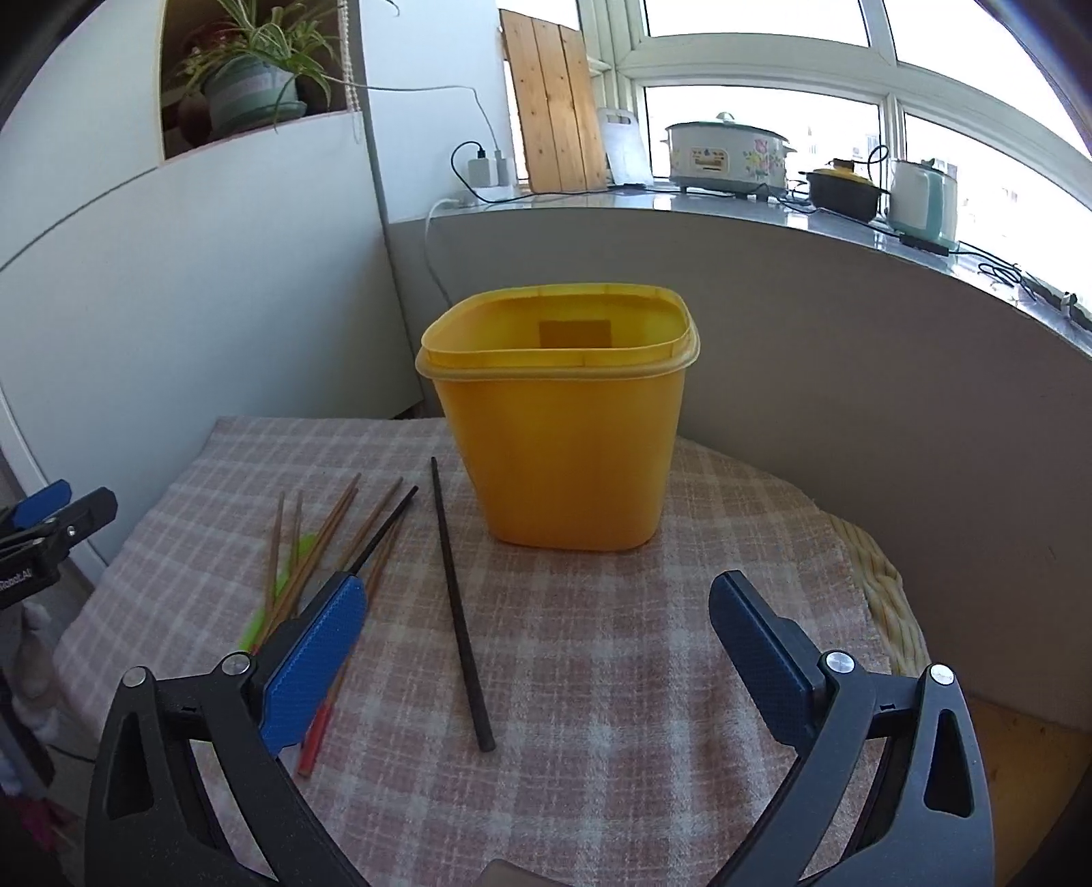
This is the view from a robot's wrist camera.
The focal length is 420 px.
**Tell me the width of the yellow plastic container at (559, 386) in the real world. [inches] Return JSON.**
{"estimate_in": 4.6}

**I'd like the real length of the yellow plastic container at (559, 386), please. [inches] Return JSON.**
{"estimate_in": 6.7}

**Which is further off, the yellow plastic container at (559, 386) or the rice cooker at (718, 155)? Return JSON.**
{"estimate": "rice cooker"}

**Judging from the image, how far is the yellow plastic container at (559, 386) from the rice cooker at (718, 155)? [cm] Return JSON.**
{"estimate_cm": 71.0}

